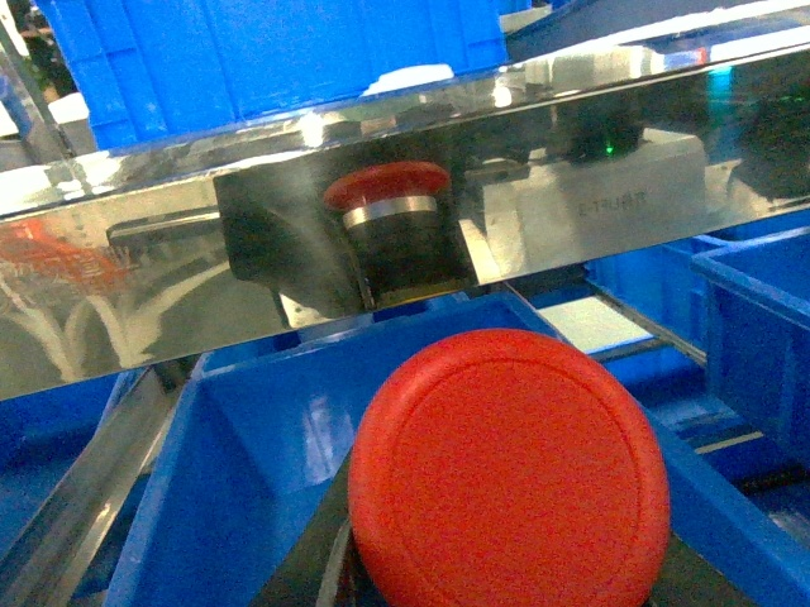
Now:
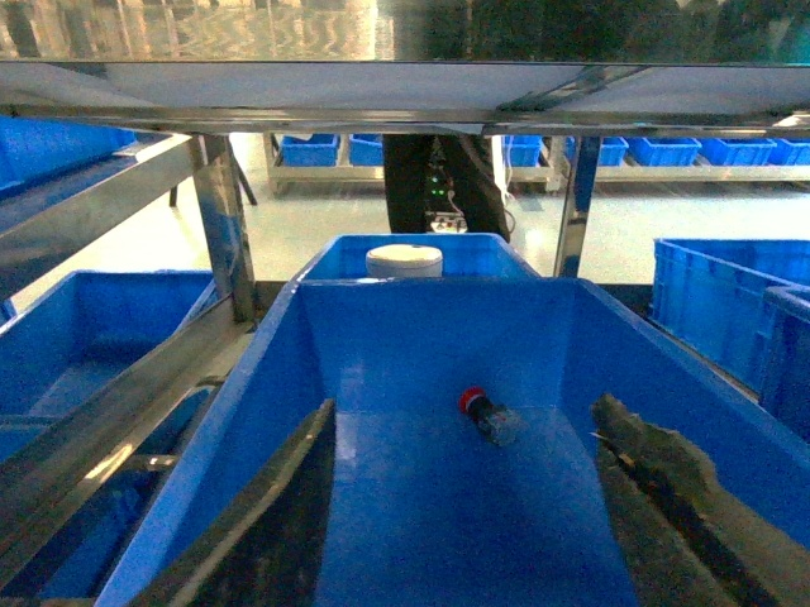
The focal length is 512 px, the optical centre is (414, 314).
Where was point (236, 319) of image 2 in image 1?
[165, 387]
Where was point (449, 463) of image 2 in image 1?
hidden
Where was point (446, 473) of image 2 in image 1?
hidden
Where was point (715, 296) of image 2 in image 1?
[646, 256]
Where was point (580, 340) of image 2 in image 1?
hidden
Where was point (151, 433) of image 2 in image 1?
[91, 560]
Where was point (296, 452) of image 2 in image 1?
on the gripper
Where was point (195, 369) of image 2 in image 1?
[131, 463]
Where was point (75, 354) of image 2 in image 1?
[3, 462]
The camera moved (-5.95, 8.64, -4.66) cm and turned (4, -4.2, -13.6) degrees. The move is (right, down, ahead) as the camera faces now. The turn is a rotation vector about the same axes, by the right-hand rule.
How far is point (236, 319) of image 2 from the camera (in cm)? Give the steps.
In image 1: (165, 387)
Lens distortion: small
With the camera's turn undone = (165, 387) rotated by (-4, 4.2, 13.6) degrees = (194, 365)
Shift in y = 365 - 319 = 46 px
Pixels from centre = 365 - 314 = 51 px
Depth = (focal length * move down - pixels from centre * move ahead) / shift = (512 * 8.64 - 51 * (-4.66)) / 46 = (4423.68 - (-237.66)) / 46 = 4661.34 / 46 = 101.3 cm
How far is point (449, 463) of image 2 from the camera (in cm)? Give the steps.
In image 1: hidden, so can't triangulate
Estimated depth ≈ 54.1 cm
